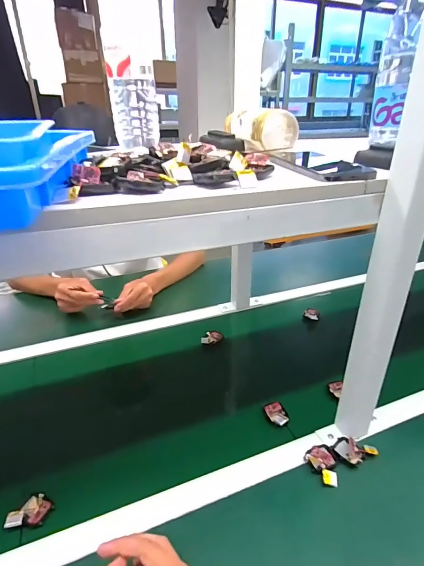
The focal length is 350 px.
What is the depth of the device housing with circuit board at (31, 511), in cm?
47.2
